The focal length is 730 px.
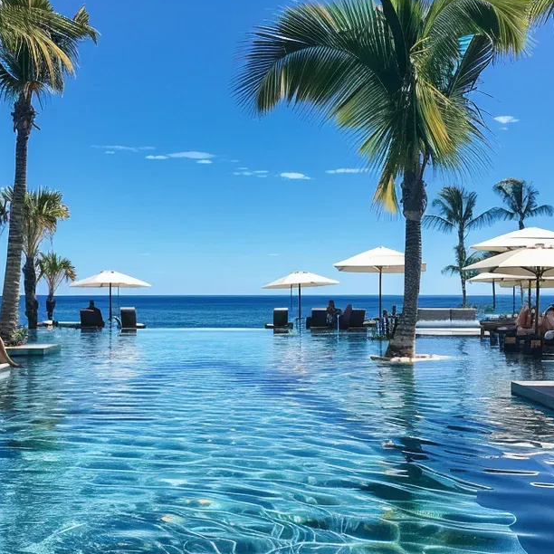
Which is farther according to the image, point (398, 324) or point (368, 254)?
point (368, 254)

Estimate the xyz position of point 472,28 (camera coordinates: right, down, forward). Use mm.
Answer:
(3914, -4972, 15457)

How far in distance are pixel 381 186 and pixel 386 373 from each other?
4.52m

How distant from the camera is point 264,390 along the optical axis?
1154 centimetres

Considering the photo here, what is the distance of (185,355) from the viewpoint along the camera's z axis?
18703 millimetres

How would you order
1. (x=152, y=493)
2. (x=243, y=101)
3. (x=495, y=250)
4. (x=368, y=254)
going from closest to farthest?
(x=152, y=493)
(x=243, y=101)
(x=495, y=250)
(x=368, y=254)

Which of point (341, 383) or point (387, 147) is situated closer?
point (341, 383)

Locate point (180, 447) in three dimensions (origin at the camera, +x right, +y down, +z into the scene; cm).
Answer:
(-97, 171, 721)

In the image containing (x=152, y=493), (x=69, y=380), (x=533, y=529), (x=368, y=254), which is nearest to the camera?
(x=533, y=529)

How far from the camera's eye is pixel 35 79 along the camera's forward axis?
18.5m

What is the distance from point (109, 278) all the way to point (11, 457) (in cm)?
2469

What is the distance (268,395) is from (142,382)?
2842mm

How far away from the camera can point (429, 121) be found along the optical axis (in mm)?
13841

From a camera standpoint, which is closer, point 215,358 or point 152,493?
point 152,493

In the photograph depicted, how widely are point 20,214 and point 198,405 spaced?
10.5m

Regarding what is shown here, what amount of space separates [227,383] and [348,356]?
5587 millimetres

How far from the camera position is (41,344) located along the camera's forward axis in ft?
65.3

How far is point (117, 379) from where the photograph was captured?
43.1 feet

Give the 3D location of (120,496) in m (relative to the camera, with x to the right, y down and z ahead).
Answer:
(-1.19, 1.67, 5.43)

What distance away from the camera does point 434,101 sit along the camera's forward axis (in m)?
14.0

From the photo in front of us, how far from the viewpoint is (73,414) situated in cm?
927

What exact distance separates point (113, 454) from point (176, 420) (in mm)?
1980

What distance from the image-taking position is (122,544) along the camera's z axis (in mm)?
4359
